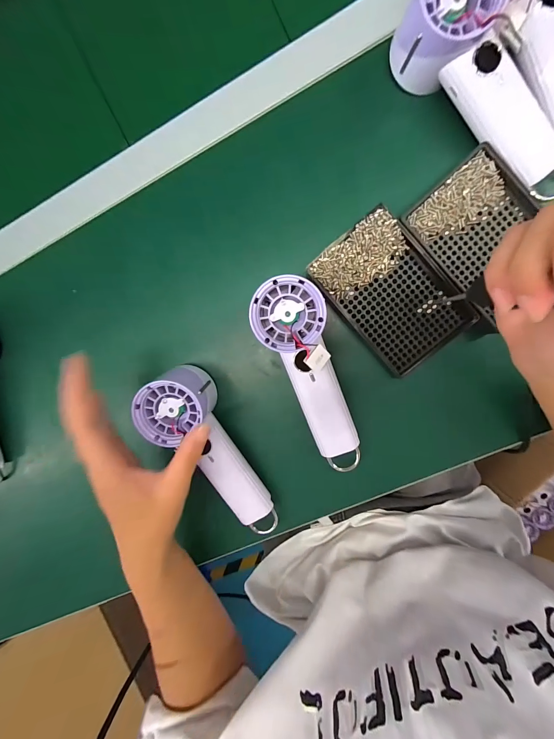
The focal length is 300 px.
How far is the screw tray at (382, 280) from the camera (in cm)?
27.5
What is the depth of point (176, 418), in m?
0.275
